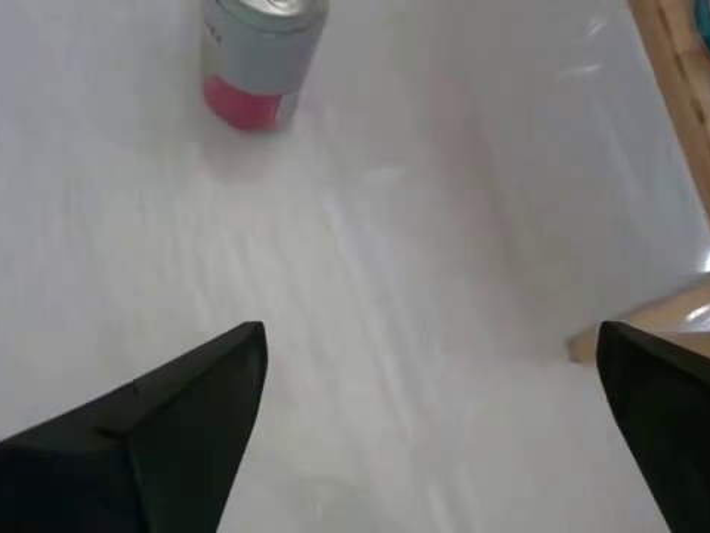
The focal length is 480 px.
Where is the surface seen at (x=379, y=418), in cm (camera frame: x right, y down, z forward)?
(1.8, 10.7, 33.9)

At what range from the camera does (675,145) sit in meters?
0.473

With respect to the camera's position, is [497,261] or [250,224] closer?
[250,224]

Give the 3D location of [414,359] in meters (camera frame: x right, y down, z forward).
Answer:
(0.045, 0.068, 0.354)

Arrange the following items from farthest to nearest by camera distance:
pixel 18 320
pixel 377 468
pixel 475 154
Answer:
pixel 475 154 → pixel 377 468 → pixel 18 320

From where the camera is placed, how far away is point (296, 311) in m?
0.337

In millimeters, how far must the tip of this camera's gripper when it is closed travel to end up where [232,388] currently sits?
45

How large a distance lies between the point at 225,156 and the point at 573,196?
29.9 cm

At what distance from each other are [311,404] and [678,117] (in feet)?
0.938

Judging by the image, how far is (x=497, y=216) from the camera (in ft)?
1.303

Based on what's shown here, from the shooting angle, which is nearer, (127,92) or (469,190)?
(127,92)

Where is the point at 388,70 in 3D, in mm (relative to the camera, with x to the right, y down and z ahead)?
(28, -160, 393)

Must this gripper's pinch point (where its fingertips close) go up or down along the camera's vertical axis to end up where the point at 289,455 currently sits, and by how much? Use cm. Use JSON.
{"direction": "down", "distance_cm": 10.5}

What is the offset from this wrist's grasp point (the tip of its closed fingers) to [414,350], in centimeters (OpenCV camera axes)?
(2.6, 4.3, 24.8)

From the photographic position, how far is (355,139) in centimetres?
37.3

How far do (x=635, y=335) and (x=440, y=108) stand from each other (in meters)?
0.341

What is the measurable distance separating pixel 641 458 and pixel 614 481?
36.2 centimetres

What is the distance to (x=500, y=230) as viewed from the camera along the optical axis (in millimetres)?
396

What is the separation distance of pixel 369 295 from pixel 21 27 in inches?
11.20

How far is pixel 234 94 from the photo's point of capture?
30.3cm

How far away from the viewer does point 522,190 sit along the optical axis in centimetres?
40.9

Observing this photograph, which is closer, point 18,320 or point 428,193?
point 18,320

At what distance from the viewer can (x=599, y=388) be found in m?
0.394

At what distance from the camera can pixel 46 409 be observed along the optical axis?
0.288 meters

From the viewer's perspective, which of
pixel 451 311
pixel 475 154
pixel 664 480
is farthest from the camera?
pixel 475 154

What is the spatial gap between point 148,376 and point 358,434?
0.275 meters

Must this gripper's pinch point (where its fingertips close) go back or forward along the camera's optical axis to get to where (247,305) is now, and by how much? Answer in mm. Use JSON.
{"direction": "forward", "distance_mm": 221}
